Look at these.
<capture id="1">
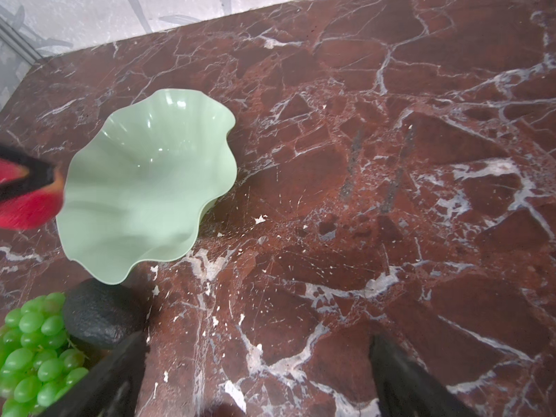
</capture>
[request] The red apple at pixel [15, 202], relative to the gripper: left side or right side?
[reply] left
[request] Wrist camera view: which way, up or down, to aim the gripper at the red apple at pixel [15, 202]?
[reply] up
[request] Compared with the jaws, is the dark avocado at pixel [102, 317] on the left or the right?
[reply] left
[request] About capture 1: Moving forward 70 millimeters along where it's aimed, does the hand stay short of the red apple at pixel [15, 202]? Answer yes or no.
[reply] yes
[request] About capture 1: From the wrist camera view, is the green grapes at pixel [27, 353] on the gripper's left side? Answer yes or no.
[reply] yes
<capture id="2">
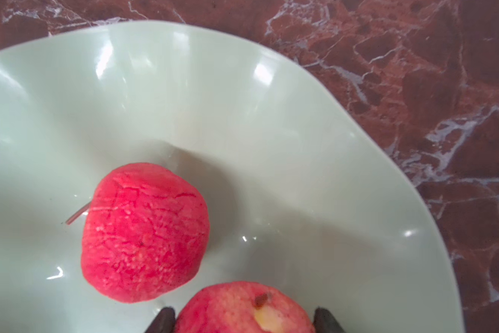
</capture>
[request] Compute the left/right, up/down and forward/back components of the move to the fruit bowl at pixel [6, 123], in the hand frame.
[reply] left 101 millimeters, up 56 millimeters, forward 48 millimeters
